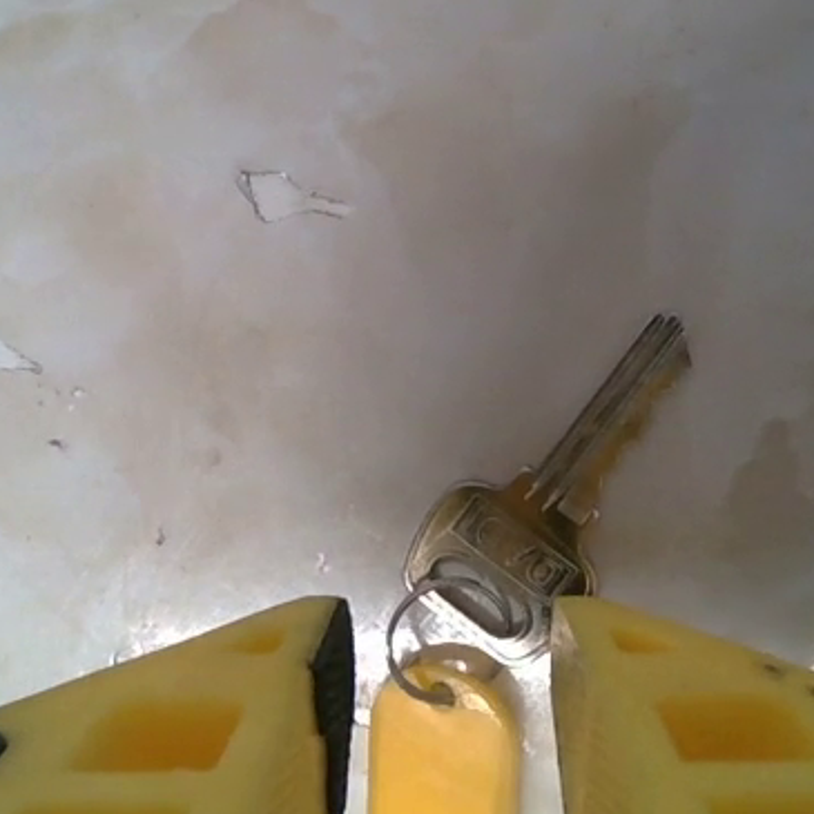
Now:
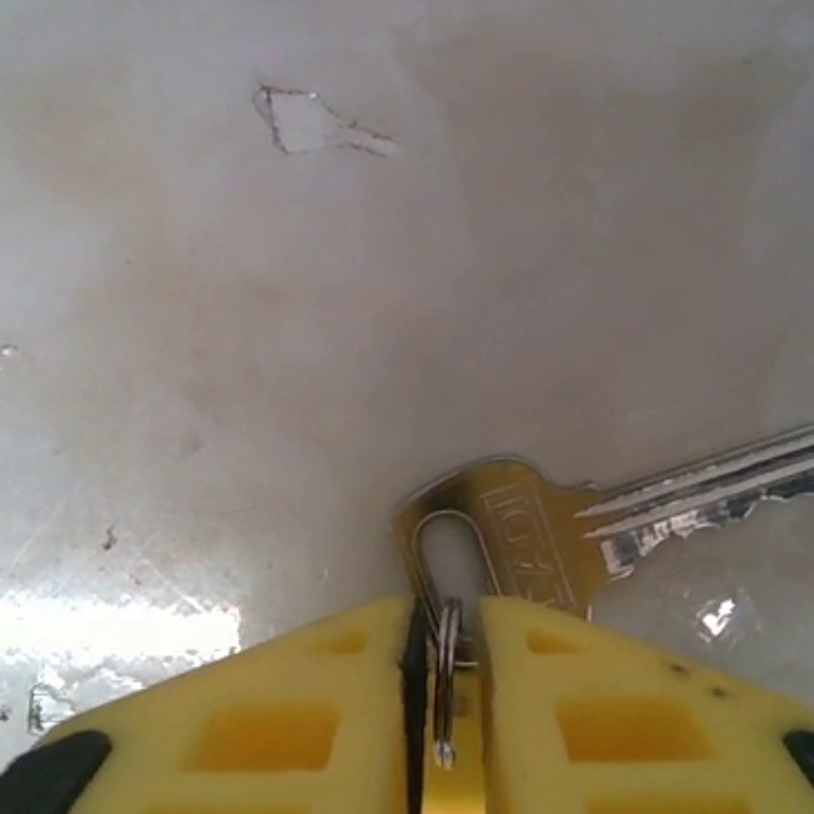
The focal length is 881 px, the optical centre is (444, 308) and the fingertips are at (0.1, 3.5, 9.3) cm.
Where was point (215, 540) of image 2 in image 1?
[238, 535]
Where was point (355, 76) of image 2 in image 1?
[311, 155]
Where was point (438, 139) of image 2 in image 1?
[381, 198]
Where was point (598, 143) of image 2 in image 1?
[512, 188]
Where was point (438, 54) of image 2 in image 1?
[374, 129]
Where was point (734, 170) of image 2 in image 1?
[633, 198]
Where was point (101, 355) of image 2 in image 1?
[143, 392]
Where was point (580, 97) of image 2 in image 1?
[493, 150]
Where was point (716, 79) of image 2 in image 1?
[608, 122]
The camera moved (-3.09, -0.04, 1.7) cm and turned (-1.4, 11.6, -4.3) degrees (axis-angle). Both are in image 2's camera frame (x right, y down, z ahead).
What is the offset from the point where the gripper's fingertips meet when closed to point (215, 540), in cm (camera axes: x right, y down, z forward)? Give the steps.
Same point in image 1: (238, 535)
Lens distortion: small
Corrected for the turn = (238, 535) rotated by (1.4, -11.6, 4.3) degrees = (22, 504)
Shift in x = 22 - 215 = -193 px
Pixels from centre = 22 - 444 = -422 px
Depth = (focal length * move right - pixels from centre * move ahead) / shift = (881 * (-3.09) - (-422) * 1.7) / (-193) = (-2722.29 - (-717.4)) / (-193) = -2004.89 / (-193) = 10.4 cm
Right of the camera = (x - centre x) * depth / focal length = (215 - 444) * 10.4 / 881 = -2.7 cm
Down from the camera = (y - centre y) * depth / focal length = (540 - 308) * 10.4 / 881 = 2.7 cm
Offset = (right, down, depth) - fingertips = (-2.7, 2.7, 10.4) - (0.1, 3.5, 9.3) = (-2.8, -0.8, 1.1) cm
Between the fingers? maybe
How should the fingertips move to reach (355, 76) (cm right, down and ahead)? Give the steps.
Same point in image 1: (311, 155)
Lens distortion: small
Corrected for the turn = (311, 155) rotated by (1.4, -11.6, 4.3) degrees = (133, 107)
Shift in x = 133 - 355 = -222 px
Pixels from centre = 133 - 444 = -311 px
Depth = (focal length * move right - pixels from centre * move ahead) / shift = (881 * (-3.09) - (-311) * 1.7) / (-222) = (-2722.29 - (-528.7)) / (-222) = -2193.59 / (-222) = 9.9 cm
Right of the camera = (x - centre x) * depth / focal length = (355 - 444) * 9.9 / 881 = -1.0 cm
Down from the camera = (y - centre y) * depth / focal length = (76 - 308) * 9.9 / 881 = -2.6 cm
Offset = (right, down, depth) - fingertips = (-1.0, -2.6, 9.9) - (0.1, 3.5, 9.3) = (-1.1, -6.1, 0.6) cm
Between the fingers? no
